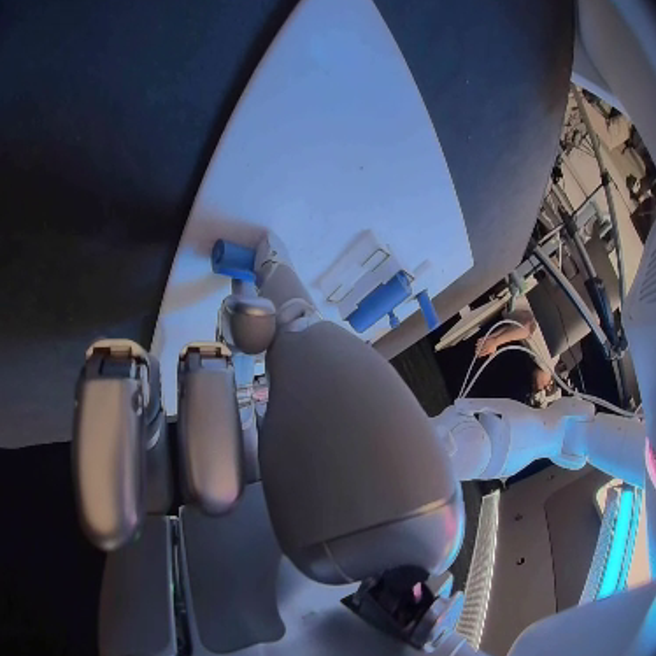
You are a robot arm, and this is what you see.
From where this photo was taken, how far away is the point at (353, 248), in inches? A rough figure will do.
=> 7
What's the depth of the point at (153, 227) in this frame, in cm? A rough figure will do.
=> 8
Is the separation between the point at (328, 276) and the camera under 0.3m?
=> Yep.
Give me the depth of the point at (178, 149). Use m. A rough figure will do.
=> 0.07
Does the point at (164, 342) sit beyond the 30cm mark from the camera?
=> Nope.
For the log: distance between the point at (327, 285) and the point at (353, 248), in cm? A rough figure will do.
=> 3
